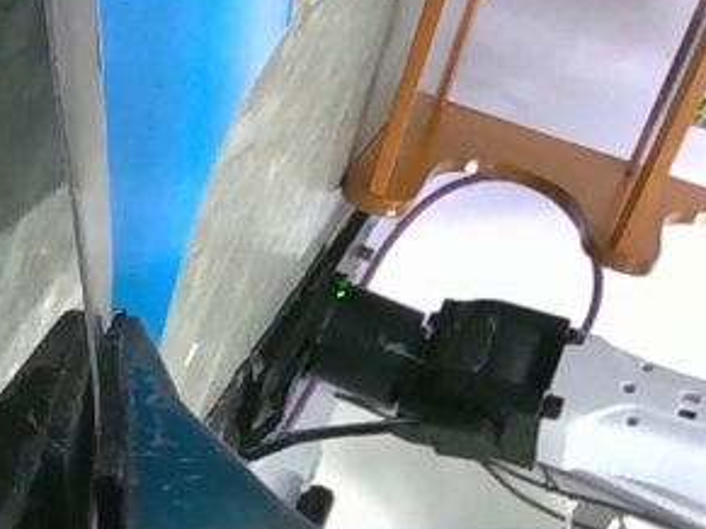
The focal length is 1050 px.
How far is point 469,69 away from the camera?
2.769 ft

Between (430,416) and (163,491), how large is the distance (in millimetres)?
531

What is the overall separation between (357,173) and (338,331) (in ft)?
0.303

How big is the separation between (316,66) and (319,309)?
208mm

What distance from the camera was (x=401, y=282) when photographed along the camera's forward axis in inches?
30.30

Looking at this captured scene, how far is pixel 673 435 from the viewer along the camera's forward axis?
1.883ft

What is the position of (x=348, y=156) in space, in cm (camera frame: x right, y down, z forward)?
(-0.5, -6.2, 60.6)

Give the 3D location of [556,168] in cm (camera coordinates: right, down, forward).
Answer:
(12.5, -6.2, 70.2)

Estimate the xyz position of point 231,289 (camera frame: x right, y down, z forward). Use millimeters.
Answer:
(-53, 11, 451)

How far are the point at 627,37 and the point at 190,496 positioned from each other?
30.36 inches

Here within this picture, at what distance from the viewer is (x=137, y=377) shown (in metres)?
0.111

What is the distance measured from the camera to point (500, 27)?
0.826 meters

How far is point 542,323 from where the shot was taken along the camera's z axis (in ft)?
2.012

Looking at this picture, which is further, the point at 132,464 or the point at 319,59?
the point at 319,59

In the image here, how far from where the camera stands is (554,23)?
812 millimetres

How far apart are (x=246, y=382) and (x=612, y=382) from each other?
0.637 ft

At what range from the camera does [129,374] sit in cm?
11.2

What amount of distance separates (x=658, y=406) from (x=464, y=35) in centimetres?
27.7

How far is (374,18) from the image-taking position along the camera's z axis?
526 mm
